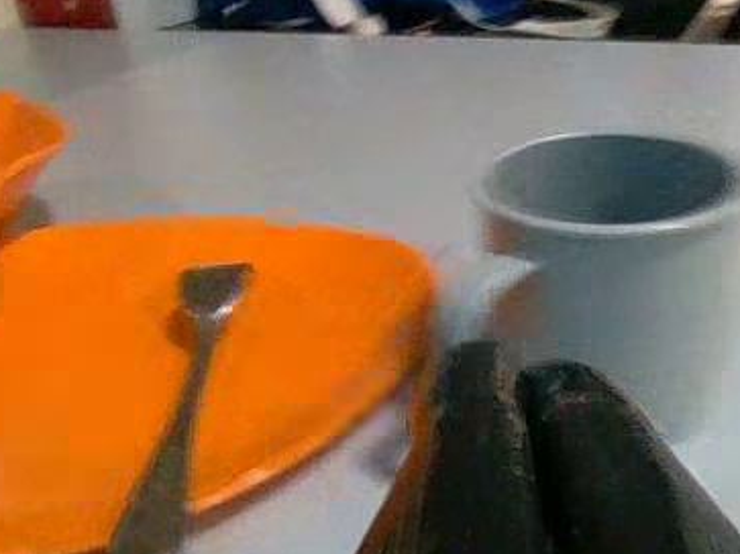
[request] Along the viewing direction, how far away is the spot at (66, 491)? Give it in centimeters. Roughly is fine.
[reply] approx. 26 centimeters
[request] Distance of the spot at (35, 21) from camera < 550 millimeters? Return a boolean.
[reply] false
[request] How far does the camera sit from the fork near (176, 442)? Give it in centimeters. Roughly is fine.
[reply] approx. 26 centimeters
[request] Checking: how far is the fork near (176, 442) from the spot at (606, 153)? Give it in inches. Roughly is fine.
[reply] approx. 7 inches
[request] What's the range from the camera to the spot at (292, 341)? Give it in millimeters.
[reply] approx. 316 millimeters
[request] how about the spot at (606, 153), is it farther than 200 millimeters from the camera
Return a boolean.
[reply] true
